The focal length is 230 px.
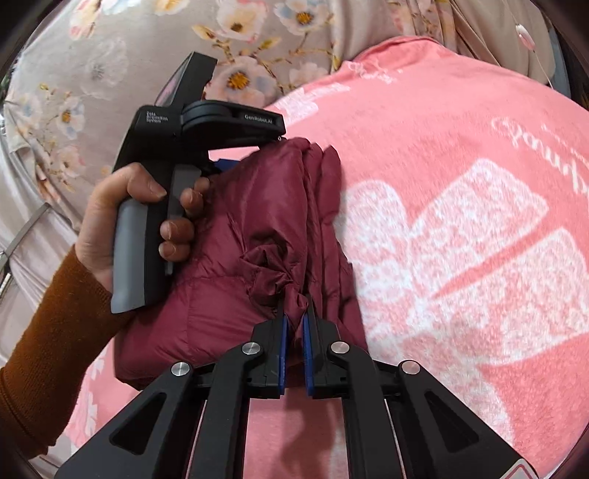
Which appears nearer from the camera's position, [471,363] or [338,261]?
[471,363]

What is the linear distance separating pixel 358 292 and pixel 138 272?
15.2 centimetres

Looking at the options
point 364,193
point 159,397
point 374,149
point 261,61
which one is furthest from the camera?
point 261,61

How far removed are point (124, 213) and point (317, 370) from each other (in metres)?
0.150

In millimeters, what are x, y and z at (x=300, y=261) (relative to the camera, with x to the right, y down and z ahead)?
(3, 8, 129)

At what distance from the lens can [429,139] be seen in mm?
206

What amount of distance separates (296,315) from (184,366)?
0.059 m

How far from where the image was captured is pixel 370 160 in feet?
0.773

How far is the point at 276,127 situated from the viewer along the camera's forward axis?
167mm

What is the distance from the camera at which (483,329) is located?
0.299ft

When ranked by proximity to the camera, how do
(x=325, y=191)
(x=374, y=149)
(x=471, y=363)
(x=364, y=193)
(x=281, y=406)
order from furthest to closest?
(x=374, y=149), (x=364, y=193), (x=325, y=191), (x=281, y=406), (x=471, y=363)

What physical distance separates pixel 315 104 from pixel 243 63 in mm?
297

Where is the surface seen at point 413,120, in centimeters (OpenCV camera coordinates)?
(16.0, -17.0, 24.4)

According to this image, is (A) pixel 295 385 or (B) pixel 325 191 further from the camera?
(B) pixel 325 191

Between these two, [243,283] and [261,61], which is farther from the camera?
[261,61]

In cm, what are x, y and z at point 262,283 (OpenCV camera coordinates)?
(-1.8, 2.0, 12.2)

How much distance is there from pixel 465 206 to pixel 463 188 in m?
0.021

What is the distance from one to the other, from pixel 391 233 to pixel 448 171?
8.8 cm

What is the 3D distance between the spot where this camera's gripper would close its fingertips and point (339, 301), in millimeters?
28

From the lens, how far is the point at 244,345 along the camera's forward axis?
0.079m

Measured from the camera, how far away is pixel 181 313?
13.3 centimetres

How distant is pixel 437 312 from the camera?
4.54 inches

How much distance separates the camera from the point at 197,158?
0.532 feet

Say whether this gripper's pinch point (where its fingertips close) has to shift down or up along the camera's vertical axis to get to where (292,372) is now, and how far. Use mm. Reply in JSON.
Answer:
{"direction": "down", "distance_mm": 43}

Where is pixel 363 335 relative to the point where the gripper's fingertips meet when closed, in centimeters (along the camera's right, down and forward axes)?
(4.1, 1.9, 0.1)

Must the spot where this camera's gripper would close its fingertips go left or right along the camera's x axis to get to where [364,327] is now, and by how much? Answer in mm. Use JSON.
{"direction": "right", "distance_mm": 44}

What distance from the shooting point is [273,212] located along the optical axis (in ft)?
0.453
